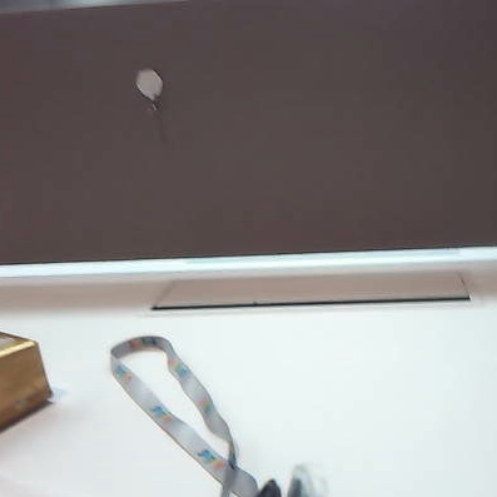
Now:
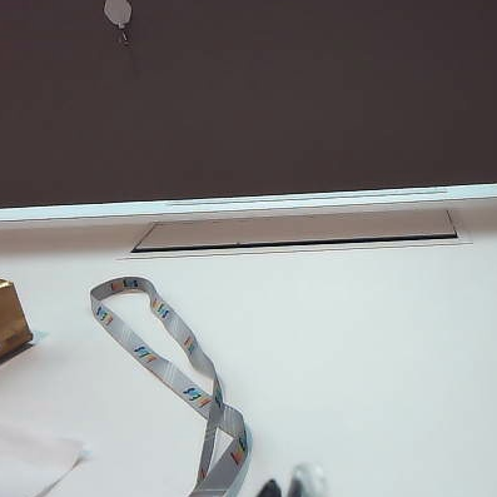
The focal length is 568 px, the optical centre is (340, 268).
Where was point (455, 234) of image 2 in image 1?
[467, 296]
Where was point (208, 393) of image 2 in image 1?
[222, 456]
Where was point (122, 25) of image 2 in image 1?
[152, 97]
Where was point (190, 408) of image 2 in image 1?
[205, 472]
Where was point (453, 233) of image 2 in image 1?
[466, 295]
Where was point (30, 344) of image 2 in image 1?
[50, 402]
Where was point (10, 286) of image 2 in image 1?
[34, 345]
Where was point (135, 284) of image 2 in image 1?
[154, 343]
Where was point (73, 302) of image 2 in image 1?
[93, 360]
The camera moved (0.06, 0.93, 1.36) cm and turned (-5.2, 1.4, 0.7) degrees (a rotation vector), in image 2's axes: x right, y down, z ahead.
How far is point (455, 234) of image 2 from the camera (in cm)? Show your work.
In image 1: (467, 296)
Lens distortion: small
Without the rotation = (467, 296) rotated by (5.2, -1.4, -0.7) degrees = (452, 243)
Shift in y = 243 - 234 = 9 px, too small to triangulate
Depth by eye ~ 63.7 cm
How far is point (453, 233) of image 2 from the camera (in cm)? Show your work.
In image 1: (466, 295)
Lens distortion: small
Without the rotation = (466, 295) rotated by (5.2, -1.4, -0.7) degrees = (452, 242)
Shift in y = 242 - 233 = 9 px, too small to triangulate
Depth by eye ~ 64.2 cm
